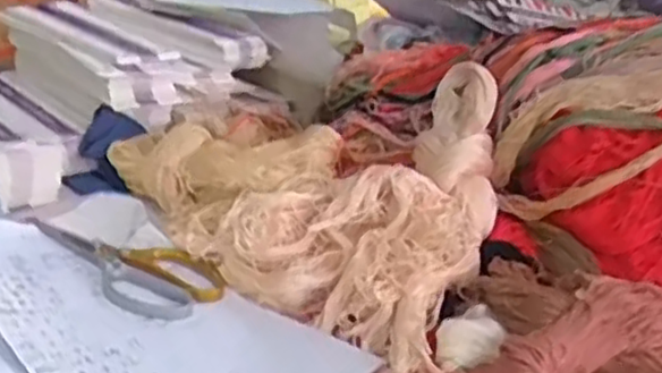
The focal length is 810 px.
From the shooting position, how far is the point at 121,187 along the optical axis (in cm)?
90.8

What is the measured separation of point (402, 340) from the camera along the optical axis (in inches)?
23.82

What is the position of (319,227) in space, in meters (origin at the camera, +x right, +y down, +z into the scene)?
(-0.011, 0.036, 0.719)

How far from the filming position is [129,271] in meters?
0.71

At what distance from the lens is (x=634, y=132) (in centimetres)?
71.5

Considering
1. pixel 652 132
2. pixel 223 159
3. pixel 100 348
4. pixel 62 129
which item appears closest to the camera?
pixel 100 348

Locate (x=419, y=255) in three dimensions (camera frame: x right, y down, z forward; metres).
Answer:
(0.073, 0.057, 0.664)

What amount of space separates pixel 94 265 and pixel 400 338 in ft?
0.96

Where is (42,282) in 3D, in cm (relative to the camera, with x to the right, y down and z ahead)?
(-24.4, 8.1, 68.3)

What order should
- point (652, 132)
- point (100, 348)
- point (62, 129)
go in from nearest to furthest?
point (100, 348)
point (652, 132)
point (62, 129)

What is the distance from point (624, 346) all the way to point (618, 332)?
0.41 inches

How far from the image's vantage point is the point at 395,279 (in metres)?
0.66

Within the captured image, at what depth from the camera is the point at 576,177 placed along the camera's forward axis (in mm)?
734

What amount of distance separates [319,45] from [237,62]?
105mm

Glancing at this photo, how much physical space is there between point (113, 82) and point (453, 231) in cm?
42.3

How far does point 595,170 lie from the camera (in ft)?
2.37

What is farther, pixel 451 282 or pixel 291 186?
pixel 291 186

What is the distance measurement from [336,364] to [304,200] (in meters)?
0.18

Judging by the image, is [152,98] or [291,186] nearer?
[291,186]

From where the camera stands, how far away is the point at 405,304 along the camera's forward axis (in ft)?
2.11

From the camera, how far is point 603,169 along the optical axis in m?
0.71

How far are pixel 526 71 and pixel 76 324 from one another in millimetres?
469
